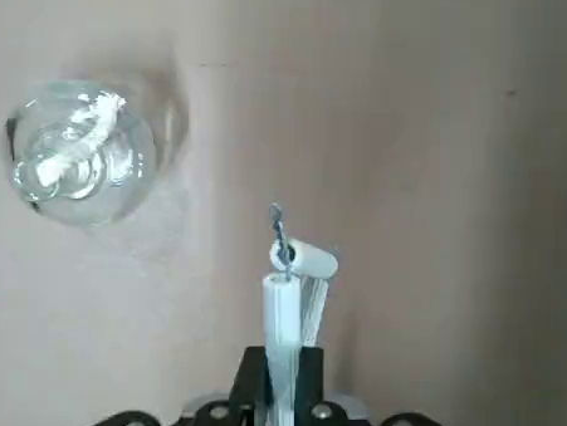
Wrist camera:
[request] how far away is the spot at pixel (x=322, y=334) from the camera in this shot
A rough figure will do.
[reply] 34 centimetres
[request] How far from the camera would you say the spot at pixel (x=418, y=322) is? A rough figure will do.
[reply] 34 centimetres
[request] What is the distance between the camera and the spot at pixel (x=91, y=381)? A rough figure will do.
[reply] 35 centimetres
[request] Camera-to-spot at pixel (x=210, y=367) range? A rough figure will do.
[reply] 35 centimetres
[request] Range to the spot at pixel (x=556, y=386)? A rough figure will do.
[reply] 36 centimetres
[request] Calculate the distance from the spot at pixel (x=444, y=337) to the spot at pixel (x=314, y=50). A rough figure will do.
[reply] 22 centimetres
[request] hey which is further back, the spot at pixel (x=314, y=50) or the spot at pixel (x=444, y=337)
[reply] The spot at pixel (x=444, y=337)
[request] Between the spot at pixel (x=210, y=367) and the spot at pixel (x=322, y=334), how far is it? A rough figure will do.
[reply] 8 centimetres
